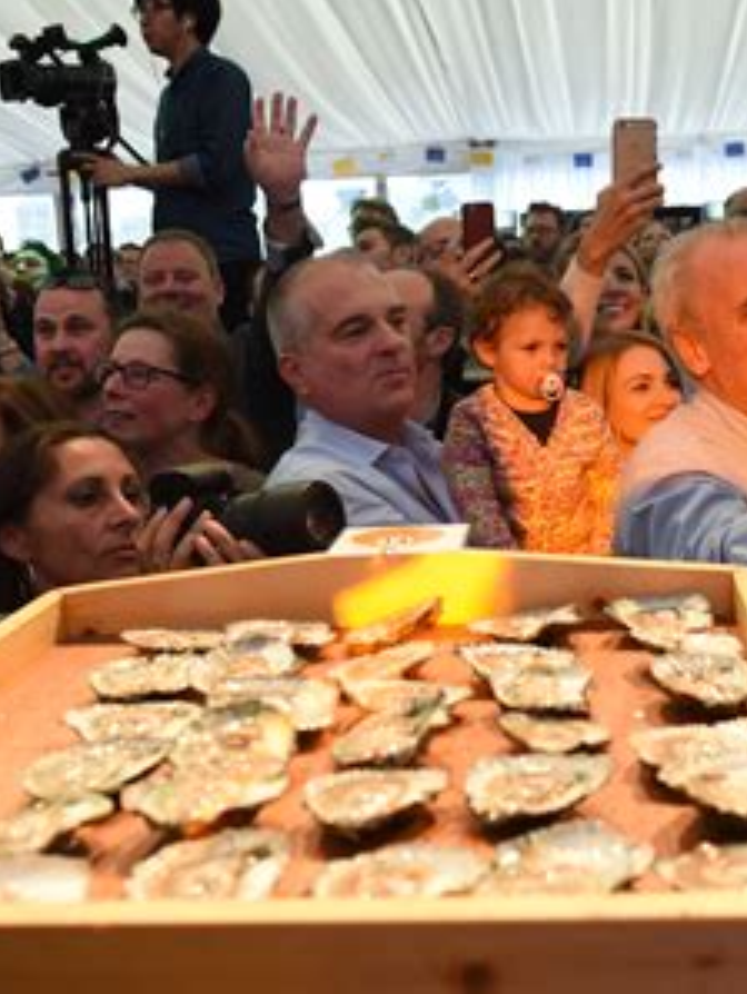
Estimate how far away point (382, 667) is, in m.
1.055
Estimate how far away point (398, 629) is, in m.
1.145
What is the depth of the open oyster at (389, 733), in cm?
87.7
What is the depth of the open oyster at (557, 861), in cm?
71.8
